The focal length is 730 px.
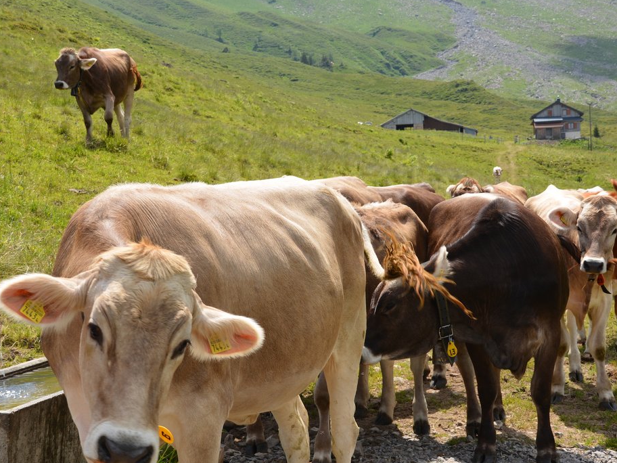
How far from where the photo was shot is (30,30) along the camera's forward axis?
3396 cm

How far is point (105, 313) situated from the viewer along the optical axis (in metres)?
3.18

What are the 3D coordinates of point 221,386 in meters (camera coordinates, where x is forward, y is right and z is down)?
(3.85, -0.46, 0.81)

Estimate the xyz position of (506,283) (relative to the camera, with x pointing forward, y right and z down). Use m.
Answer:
(6.98, 1.90, 0.50)

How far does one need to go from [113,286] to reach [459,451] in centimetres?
502

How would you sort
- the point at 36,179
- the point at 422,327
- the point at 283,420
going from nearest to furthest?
the point at 283,420, the point at 422,327, the point at 36,179

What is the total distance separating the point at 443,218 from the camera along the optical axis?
330 inches

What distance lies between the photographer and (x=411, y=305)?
6.99m

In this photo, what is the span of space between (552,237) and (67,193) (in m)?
8.60

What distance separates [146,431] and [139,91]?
27.8 meters

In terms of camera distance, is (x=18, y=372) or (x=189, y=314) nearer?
(x=189, y=314)

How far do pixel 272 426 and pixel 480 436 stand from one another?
217cm

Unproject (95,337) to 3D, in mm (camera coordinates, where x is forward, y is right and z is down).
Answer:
(3213, -926, 461)

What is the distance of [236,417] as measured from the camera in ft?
14.9

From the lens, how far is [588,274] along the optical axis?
9.38 m

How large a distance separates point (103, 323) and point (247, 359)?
3.95 feet

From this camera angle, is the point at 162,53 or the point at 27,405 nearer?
the point at 27,405

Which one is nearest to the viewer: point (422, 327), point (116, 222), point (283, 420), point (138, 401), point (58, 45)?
point (138, 401)

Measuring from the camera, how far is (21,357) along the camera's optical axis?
7.68 meters

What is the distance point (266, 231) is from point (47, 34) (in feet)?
110

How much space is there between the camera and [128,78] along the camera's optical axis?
1891 cm

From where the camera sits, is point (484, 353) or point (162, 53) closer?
point (484, 353)

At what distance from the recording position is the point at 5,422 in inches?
173
